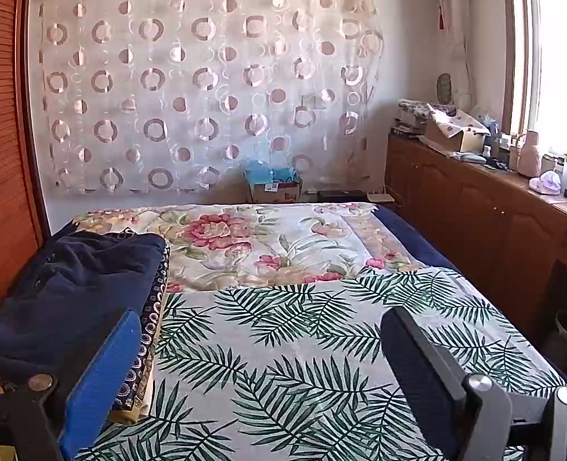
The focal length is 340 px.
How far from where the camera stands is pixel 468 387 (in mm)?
73

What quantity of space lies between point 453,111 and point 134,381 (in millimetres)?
2166

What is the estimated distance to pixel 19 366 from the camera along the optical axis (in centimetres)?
23.4

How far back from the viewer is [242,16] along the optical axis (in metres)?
1.706

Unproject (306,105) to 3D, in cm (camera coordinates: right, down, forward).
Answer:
(14.8, -75.4, 199.7)

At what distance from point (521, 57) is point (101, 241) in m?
2.106

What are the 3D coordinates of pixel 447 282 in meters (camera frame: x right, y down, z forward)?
(0.277, 0.088, 0.534)

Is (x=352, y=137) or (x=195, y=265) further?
(x=352, y=137)

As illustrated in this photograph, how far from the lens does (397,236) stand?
1309 mm

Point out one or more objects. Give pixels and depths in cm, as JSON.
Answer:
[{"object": "dark navy garment", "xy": [79, 283], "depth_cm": 36.6}, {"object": "bed", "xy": [413, 250], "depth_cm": 120.7}, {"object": "leaf-print sheet", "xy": [285, 395], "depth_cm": 33.4}]

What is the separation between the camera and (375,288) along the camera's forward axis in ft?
1.713

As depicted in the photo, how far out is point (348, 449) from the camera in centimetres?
27.2

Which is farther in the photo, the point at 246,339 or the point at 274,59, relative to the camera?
the point at 274,59

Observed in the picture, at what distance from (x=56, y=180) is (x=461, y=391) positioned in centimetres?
232.2

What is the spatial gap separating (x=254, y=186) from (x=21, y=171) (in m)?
1.246

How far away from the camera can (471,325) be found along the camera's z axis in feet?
1.432

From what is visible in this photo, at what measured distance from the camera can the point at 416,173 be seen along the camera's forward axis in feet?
6.392

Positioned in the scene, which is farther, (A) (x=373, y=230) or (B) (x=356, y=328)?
(A) (x=373, y=230)
